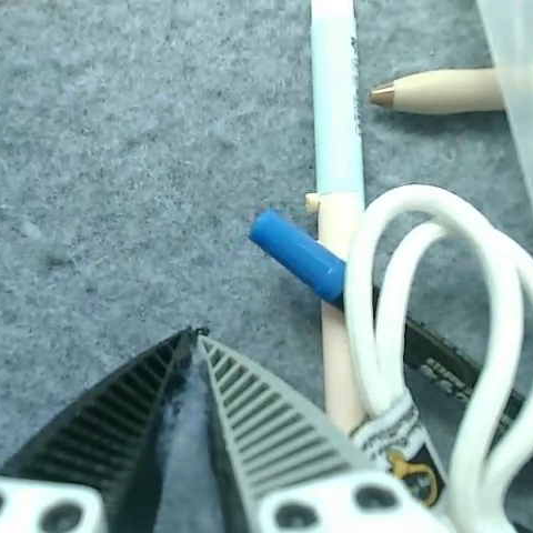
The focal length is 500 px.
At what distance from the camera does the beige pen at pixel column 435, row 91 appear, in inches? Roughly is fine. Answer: 5 in
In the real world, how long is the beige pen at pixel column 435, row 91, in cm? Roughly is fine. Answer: 3 cm
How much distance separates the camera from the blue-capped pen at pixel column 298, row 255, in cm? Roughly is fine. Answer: 12 cm
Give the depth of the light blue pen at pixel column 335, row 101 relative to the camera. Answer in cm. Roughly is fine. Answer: 13 cm
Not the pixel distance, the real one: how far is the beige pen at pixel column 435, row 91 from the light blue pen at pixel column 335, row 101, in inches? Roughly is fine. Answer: 1 in
